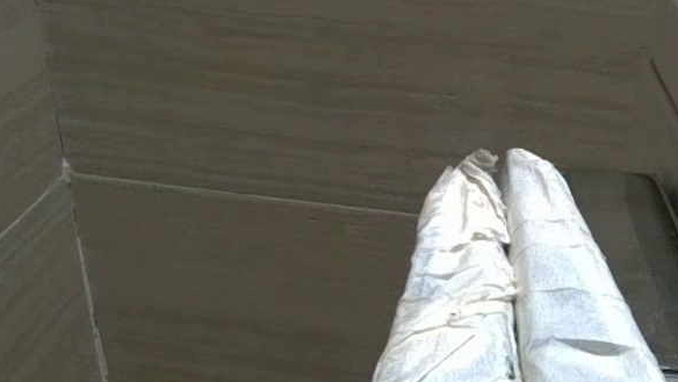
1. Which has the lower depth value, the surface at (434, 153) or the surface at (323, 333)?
The surface at (434, 153).
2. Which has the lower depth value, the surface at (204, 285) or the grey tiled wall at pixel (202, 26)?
The grey tiled wall at pixel (202, 26).
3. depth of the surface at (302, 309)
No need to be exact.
50 cm.
